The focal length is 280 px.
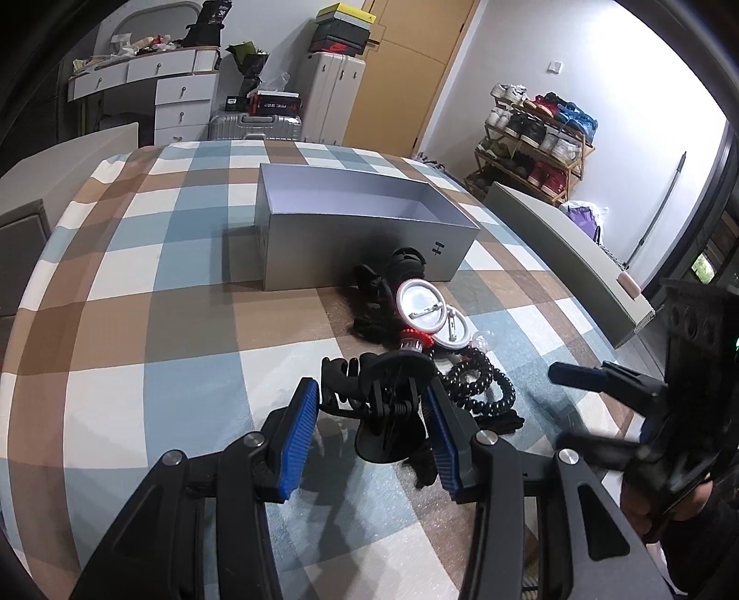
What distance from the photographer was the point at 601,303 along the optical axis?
14.20 inches

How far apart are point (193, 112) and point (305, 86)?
0.671 m

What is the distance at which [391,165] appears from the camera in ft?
1.734

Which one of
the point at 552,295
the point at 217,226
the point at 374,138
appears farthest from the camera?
the point at 374,138

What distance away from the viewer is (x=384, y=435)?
0.105 meters

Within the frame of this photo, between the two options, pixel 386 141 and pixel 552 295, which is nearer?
pixel 552 295

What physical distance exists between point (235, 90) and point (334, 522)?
2147 mm

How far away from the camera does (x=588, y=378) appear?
0.571 feet

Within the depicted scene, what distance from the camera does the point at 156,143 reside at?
3.376 ft

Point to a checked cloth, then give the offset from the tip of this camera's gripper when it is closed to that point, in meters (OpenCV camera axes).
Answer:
(162, 323), offset (-0.138, -0.030, 0.022)

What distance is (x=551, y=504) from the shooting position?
5.2 centimetres

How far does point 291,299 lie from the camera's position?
0.201 meters

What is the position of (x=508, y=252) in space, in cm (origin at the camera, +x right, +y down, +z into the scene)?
(21.1, -9.7, 39.2)

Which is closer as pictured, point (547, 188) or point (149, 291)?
point (149, 291)

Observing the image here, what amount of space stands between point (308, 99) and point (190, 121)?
2.239 feet

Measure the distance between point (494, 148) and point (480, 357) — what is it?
1.748 m

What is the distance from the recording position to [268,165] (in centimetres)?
21.0

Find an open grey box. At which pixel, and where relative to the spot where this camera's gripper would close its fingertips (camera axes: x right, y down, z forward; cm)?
[365, 249], offset (-0.3, -8.4, 7.5)

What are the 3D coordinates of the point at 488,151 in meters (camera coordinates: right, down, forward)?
(0.725, -1.006, 1.417)
